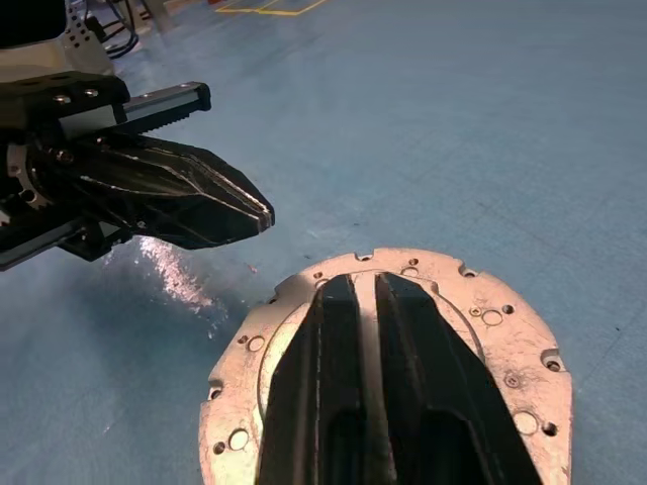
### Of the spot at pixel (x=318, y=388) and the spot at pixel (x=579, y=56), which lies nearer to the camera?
The spot at pixel (x=318, y=388).

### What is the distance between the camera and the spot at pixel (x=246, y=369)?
About 106 millimeters.

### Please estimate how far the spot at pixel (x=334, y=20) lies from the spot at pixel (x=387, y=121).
About 277 millimeters.

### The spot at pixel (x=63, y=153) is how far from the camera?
About 120 millimeters.

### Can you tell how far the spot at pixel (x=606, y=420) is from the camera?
About 109 millimeters.

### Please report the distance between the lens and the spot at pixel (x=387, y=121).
About 256 millimeters.

